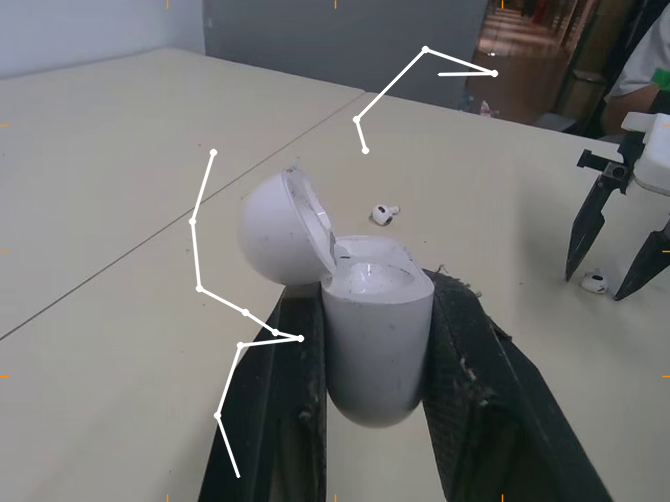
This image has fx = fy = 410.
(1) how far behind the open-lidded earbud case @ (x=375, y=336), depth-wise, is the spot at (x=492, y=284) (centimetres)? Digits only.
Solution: 21.0
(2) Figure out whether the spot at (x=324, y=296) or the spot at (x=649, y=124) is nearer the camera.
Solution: spot at (x=324, y=296)
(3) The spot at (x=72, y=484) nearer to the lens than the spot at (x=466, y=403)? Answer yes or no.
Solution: no
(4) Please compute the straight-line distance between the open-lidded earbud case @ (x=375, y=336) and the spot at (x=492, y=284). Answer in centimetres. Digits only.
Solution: 23.3
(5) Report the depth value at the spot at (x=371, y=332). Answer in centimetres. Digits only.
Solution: 6.9
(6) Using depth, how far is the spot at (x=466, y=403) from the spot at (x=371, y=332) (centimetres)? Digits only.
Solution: 1.8
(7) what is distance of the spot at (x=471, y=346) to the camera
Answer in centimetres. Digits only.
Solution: 6.4
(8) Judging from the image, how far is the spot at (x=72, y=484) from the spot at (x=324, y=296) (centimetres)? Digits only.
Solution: 15.0
